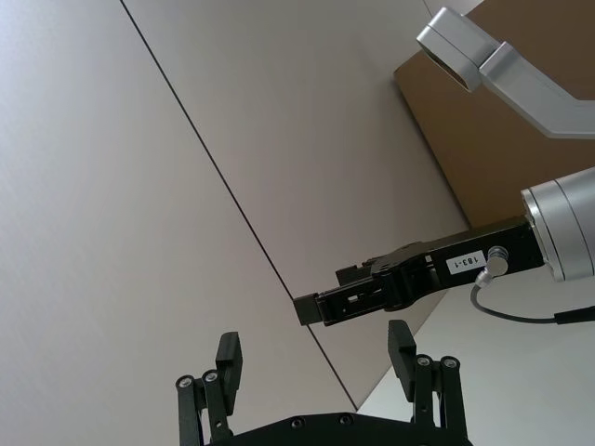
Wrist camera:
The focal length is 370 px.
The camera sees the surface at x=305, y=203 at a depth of 645 mm.
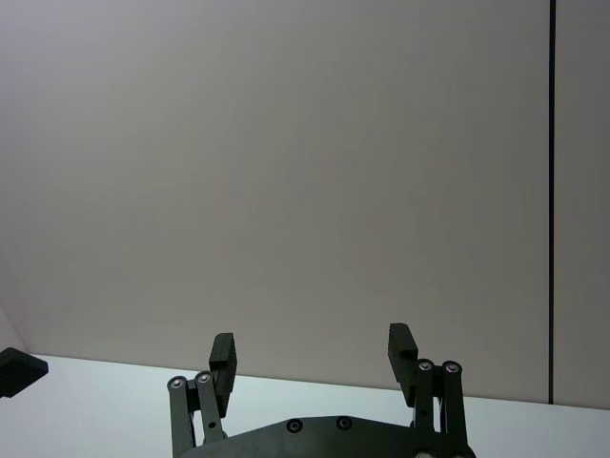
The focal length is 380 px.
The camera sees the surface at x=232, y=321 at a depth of 566 mm.
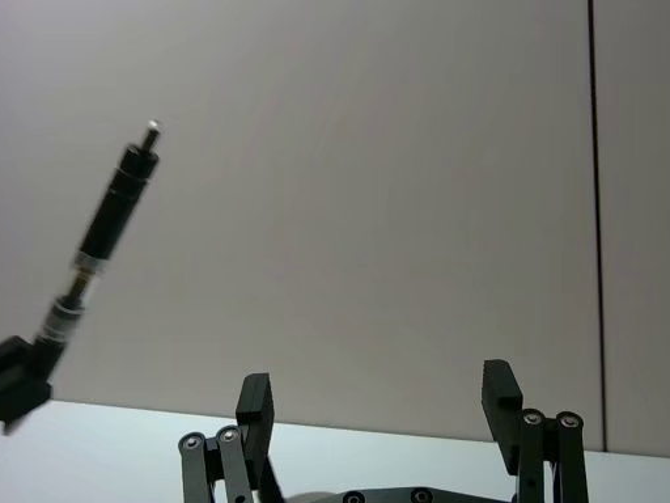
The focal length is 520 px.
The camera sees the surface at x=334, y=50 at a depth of 457 mm.
